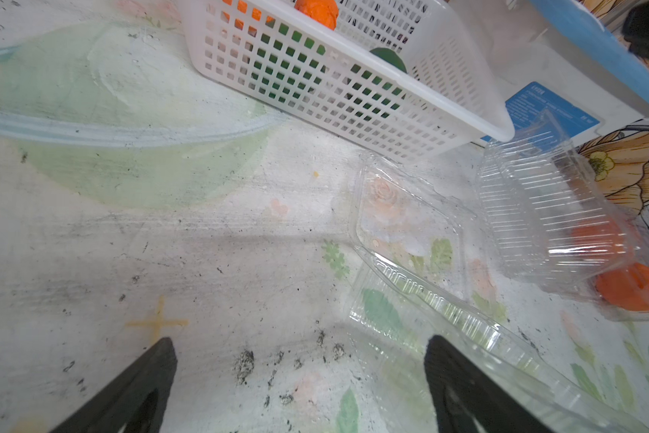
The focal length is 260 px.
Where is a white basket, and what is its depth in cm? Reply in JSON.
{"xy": [308, 68], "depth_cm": 21.6}
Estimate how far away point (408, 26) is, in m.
0.385
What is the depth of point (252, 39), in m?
0.201
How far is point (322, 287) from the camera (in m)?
0.209
